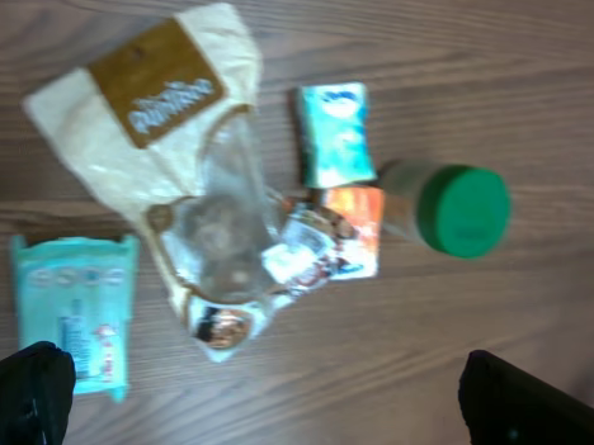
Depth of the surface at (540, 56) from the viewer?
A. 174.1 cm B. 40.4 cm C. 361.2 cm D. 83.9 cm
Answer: B.
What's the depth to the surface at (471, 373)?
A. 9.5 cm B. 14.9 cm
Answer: A.
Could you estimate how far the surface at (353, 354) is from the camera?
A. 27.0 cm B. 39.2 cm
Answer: B.
